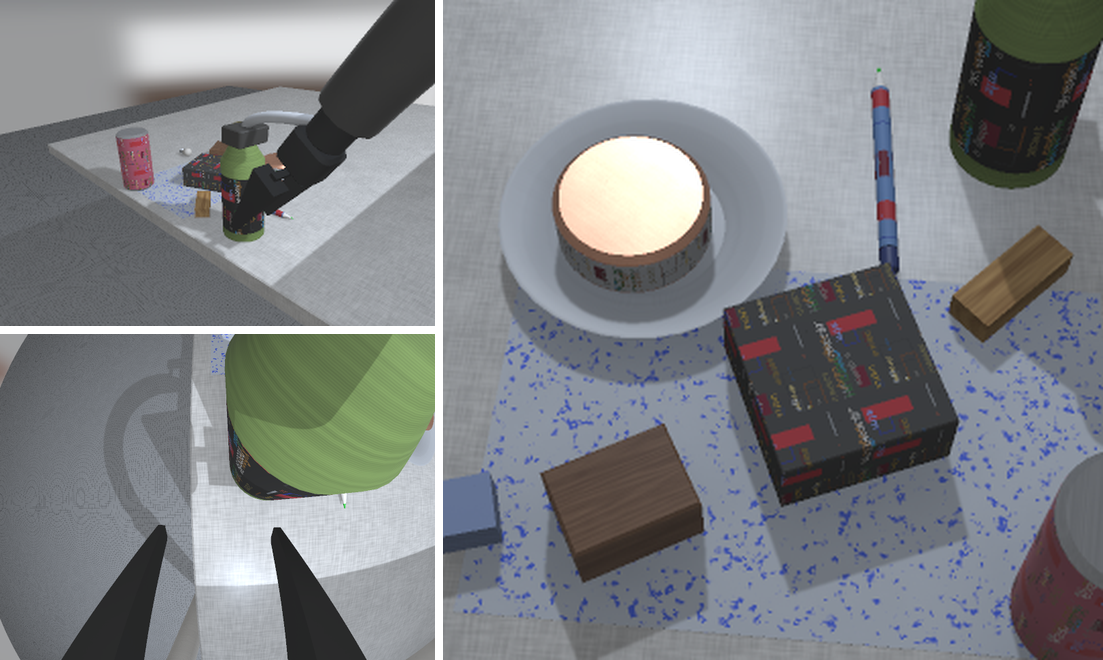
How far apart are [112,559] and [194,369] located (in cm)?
129.9

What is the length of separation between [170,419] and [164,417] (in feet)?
0.157

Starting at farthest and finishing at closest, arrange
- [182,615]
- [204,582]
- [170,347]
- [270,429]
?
[170,347], [182,615], [204,582], [270,429]

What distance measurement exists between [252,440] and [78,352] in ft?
8.249

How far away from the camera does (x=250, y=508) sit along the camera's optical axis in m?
0.168

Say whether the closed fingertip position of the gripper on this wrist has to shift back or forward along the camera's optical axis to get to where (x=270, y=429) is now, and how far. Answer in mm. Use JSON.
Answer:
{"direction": "back", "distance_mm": 69}

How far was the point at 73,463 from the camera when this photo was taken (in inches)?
45.96

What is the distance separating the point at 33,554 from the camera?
118.7 cm

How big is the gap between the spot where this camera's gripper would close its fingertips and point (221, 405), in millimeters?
129

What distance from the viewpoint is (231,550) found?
16.7 centimetres

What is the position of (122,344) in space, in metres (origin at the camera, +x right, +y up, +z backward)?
(-0.874, 1.390, -1.191)

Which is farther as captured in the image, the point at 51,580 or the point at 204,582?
the point at 51,580

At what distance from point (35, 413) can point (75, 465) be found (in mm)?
1120

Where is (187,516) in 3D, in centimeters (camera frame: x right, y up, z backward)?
(-17.1, -11.6, -108.8)

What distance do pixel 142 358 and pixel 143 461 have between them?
90.7 cm

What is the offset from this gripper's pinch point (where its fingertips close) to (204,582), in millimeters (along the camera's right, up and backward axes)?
(-13, -60, -60)

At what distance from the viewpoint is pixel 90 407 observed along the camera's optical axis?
3.863 ft

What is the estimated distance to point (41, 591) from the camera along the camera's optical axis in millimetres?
1172

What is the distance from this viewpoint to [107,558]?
1.118 meters

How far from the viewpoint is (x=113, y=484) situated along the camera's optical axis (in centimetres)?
113.1

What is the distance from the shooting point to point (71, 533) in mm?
1148

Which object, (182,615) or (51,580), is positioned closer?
(182,615)

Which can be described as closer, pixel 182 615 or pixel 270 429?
pixel 270 429

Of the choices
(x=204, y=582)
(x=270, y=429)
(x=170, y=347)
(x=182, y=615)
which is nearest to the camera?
(x=270, y=429)

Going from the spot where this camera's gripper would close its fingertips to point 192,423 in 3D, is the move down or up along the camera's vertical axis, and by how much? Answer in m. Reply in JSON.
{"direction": "up", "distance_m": 0.092}

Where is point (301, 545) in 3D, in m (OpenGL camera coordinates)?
(0.079, -0.045, -0.163)

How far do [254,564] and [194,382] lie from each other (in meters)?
0.193
